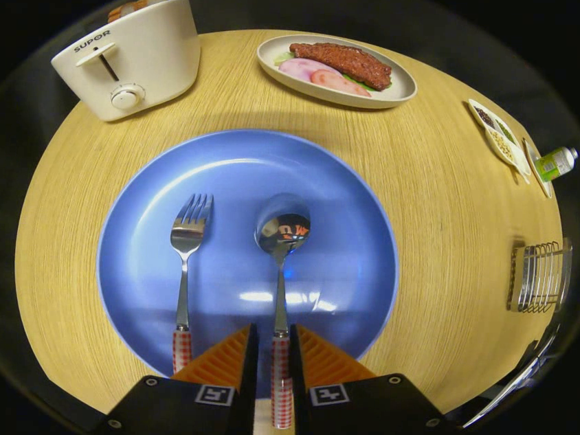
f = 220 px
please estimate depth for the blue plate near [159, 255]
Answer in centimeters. I'd estimate 14.0 cm.
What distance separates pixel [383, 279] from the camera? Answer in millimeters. That's 132 mm.
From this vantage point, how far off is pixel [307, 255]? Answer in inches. Estimated at 5.9 in.
